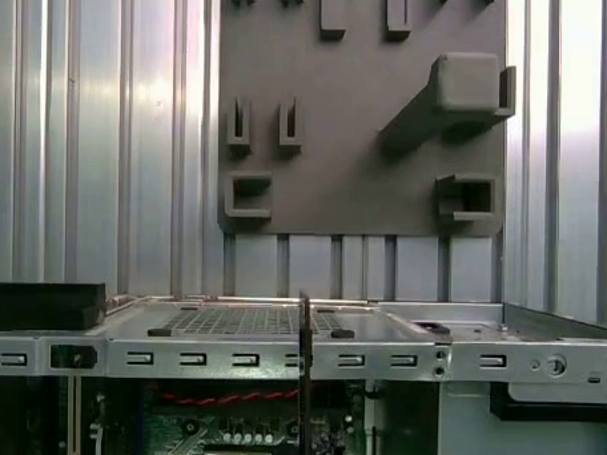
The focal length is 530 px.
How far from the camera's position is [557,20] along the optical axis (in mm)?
407

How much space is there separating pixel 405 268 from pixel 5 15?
350 mm

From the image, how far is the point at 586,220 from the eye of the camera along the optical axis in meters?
0.401

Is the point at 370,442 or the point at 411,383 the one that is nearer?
the point at 411,383

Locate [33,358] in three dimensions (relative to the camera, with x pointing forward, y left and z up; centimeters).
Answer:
(21.0, 11.3, -5.5)

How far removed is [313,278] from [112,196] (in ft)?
0.526

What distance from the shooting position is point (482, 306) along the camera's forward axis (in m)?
0.386

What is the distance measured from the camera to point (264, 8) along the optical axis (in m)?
0.387

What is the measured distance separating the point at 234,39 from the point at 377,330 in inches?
9.57

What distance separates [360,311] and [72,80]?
26.8cm

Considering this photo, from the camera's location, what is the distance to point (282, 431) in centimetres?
36.3

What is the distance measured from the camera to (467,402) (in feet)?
0.772

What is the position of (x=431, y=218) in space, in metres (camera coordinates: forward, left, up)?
(0.390, -0.093, 0.006)

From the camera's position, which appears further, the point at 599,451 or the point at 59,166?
the point at 59,166

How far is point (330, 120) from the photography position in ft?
1.270

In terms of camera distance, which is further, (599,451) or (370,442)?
(370,442)

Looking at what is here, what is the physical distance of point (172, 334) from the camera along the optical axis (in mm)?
228
